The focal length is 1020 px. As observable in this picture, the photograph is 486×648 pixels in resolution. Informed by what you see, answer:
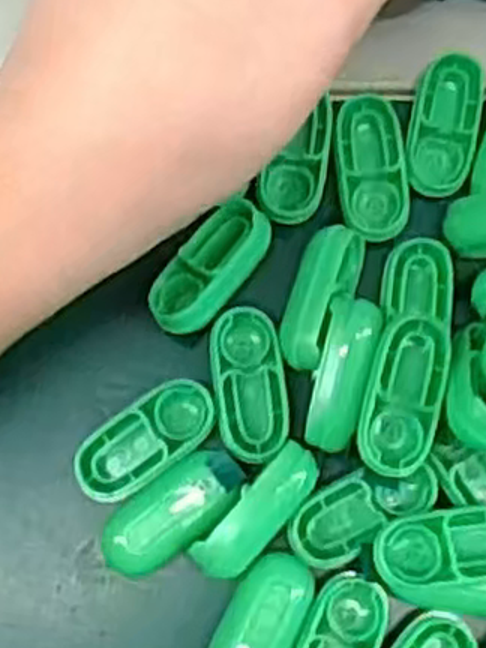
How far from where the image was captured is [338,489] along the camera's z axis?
22.7 centimetres

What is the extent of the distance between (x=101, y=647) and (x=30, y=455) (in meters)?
0.044

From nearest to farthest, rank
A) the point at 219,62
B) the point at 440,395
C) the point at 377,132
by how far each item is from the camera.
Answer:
the point at 219,62
the point at 440,395
the point at 377,132

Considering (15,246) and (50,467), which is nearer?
(15,246)

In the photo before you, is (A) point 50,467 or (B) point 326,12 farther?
(A) point 50,467

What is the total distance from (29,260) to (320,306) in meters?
0.076

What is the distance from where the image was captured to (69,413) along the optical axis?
9.12 inches

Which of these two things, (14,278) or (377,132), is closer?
(14,278)

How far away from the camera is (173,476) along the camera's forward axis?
222mm

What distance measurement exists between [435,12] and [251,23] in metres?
0.101

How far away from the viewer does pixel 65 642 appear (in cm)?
22.6

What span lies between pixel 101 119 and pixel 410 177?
95 mm

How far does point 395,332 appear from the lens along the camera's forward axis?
0.723 feet

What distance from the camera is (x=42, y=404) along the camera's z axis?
9.09 inches

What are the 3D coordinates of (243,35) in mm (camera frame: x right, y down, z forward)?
(0, -48, 167)

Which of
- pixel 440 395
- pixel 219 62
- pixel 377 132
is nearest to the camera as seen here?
pixel 219 62

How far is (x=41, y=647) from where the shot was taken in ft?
0.741

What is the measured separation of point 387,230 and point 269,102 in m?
0.072

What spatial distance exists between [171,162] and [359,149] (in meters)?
0.080

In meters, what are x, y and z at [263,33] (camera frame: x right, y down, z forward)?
(0.003, -0.048, 0.168)

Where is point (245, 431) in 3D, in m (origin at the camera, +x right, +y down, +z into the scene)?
(0.000, 0.023, 0.227)

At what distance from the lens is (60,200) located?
16.8cm

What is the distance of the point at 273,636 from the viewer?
0.219 m
